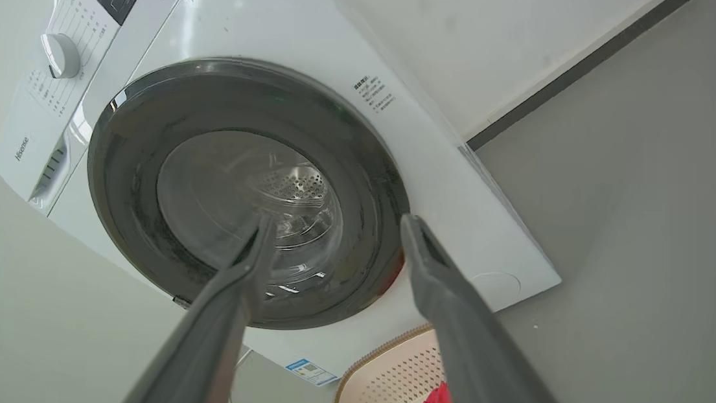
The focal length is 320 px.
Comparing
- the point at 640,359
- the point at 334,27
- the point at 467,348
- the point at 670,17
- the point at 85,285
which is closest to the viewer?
the point at 467,348

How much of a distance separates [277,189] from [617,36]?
99.1cm

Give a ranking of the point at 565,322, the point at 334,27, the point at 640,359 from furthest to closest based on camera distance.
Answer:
the point at 565,322 > the point at 640,359 > the point at 334,27

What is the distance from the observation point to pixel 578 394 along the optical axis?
481 mm

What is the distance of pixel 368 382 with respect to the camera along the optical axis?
610 millimetres

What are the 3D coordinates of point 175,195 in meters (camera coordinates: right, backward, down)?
(-0.306, -0.515, -0.011)

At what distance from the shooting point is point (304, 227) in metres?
0.583

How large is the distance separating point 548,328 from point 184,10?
28.46 inches

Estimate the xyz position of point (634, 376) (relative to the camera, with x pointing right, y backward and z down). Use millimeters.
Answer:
(383, -452, 243)

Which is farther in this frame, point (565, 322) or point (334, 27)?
point (565, 322)

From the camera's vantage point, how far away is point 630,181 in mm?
650

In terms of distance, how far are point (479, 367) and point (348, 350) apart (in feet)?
2.315

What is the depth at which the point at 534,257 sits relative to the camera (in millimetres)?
547

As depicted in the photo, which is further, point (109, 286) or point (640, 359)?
point (109, 286)

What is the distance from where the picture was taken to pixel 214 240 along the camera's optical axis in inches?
23.02

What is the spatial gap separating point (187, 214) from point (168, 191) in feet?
0.180

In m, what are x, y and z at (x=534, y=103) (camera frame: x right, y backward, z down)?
(0.517, -0.986, -0.288)

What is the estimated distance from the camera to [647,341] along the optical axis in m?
0.469

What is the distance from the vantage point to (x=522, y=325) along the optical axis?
23.93 inches

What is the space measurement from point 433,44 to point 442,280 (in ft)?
3.159

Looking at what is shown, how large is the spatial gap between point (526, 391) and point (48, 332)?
4.652ft

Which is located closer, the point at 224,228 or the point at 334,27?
the point at 334,27

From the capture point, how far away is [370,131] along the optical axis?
0.384m
